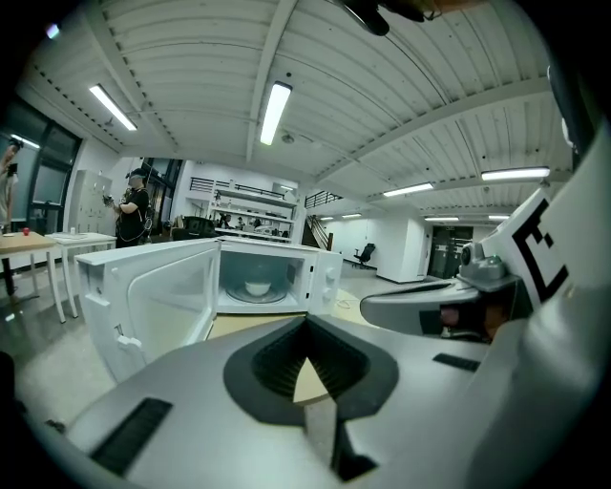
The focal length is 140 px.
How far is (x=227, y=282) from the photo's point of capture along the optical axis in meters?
0.596

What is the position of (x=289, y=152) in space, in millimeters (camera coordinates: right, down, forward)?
(-329, -2072, 2885)

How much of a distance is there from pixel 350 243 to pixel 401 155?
13.031 ft

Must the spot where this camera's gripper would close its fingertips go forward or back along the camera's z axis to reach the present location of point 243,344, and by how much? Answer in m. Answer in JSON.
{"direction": "back", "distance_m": 0.050}

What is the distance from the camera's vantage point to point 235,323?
40.7 centimetres

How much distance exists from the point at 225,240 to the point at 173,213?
20.996ft

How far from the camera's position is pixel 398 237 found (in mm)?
4566

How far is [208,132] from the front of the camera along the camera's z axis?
2.133 m

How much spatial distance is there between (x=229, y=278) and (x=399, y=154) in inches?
129.12

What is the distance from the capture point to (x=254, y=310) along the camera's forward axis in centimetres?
46.2

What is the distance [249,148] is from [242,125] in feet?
1.730

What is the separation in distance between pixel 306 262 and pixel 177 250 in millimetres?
403

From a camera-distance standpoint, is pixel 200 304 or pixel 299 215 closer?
pixel 200 304

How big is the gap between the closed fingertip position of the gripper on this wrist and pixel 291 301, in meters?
0.472

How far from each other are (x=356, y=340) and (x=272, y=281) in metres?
0.705

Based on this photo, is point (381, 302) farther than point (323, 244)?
No

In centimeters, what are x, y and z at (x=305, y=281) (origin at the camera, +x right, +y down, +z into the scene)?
(0.5, 13.5, 52.7)

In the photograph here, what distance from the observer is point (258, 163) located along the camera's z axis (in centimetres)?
332.0

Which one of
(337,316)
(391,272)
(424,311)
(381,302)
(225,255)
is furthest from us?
(391,272)

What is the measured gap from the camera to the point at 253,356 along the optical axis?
51mm

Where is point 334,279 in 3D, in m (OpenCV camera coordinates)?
(0.113, 0.129, 0.528)

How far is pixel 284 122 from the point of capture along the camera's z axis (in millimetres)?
1975

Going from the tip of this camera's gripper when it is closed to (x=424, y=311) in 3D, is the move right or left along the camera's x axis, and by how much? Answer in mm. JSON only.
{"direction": "right", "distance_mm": 79}

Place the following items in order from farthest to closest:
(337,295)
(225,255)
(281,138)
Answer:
(281,138), (337,295), (225,255)

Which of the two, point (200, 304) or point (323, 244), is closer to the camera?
point (200, 304)

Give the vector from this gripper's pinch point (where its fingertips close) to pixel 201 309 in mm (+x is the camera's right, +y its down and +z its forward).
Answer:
(-272, 114, 198)

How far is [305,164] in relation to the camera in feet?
11.116
